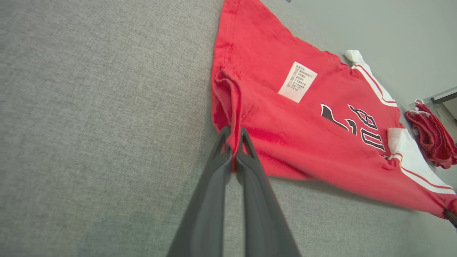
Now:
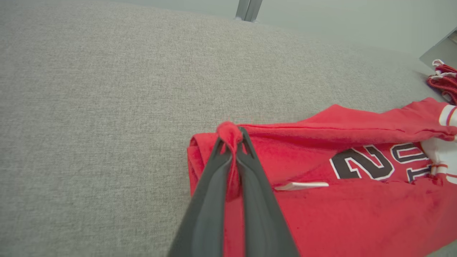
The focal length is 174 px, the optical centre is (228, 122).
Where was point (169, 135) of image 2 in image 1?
[200, 36]
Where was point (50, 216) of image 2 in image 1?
[87, 41]
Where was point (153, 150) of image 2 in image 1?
[185, 39]
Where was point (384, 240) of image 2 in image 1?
[335, 185]
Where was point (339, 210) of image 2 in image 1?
[309, 148]
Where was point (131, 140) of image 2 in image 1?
[170, 23]
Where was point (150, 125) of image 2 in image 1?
[187, 21]
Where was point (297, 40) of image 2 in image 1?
[319, 30]
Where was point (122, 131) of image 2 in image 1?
[164, 13]
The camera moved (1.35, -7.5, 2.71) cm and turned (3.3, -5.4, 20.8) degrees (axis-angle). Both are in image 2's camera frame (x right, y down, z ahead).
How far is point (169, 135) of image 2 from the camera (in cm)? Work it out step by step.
Match in image 1: (200, 36)
Lens distortion: small
Without the rotation = (200, 36) rotated by (-3.3, 5.4, -20.8) degrees = (191, 61)
Parallax in y = 61 - 135 = -74 px
Pixels from centre = 61 - 122 = -61 px
Depth = (focal length · move down - pixels from centre · move ahead) / parallax = (174 · (-7.5) - (-61) · 2.71) / (-74) = (-1305 - (-165.31)) / (-74) = -1139.69 / (-74) = 15.4 cm
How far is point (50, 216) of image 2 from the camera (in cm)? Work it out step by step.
Match in image 1: (87, 41)
Lens distortion: too large to triangulate
Estimated depth ≈ 10.6 cm
